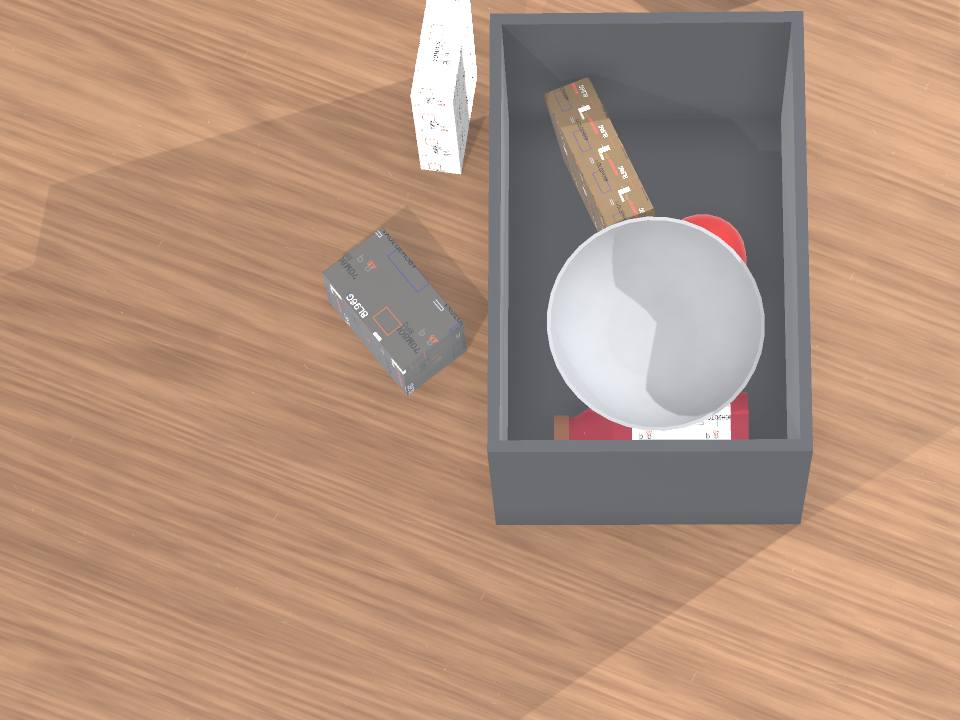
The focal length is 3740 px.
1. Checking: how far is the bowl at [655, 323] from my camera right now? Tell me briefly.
Looks like 3.1 meters.
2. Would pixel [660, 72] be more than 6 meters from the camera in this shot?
no
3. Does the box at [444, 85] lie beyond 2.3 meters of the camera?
yes
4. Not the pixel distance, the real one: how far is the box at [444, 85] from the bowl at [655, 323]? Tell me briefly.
Straight line: 0.3 meters.
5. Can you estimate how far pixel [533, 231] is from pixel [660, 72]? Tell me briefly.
0.2 meters
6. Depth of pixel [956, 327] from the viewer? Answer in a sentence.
It's about 3.2 meters away.
